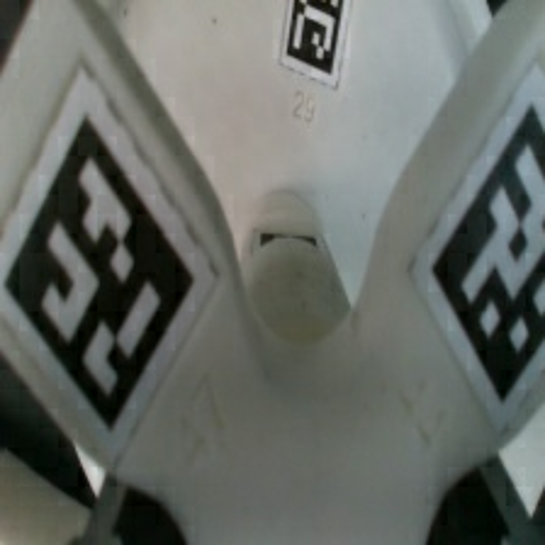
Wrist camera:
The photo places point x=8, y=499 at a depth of seventeen centimetres.
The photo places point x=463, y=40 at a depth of fifteen centimetres.
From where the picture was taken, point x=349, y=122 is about sixteen centimetres away.
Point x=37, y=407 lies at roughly nineteen centimetres from the camera.
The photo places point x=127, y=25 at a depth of sixteen centimetres.
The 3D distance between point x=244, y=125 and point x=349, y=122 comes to four centimetres.
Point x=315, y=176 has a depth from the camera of seventeen centimetres.
